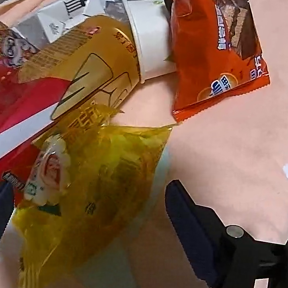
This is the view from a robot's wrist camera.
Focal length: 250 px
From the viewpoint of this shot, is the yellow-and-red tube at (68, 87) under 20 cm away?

yes

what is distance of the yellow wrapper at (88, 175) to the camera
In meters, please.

Roughly 0.115 m from the viewpoint.

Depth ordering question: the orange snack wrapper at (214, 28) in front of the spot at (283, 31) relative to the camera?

yes

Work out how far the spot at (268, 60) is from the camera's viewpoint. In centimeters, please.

Close to 19.3 cm.

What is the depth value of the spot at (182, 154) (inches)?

About 6.3 in from the camera.

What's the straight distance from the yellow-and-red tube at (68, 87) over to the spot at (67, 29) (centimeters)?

It's about 9.9 cm.

